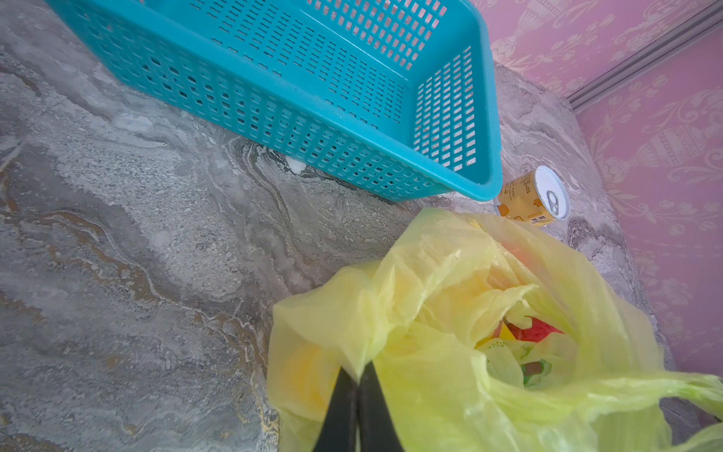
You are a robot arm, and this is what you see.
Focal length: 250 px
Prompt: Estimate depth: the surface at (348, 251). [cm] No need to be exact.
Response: About 25 cm

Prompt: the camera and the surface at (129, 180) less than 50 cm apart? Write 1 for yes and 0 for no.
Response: 1

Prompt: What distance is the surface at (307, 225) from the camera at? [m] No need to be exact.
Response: About 0.24 m

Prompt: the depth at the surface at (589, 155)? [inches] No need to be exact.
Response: About 24 in

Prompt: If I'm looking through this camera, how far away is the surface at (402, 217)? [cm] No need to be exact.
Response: About 30 cm

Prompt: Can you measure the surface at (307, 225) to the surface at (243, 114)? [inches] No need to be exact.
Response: About 4 in

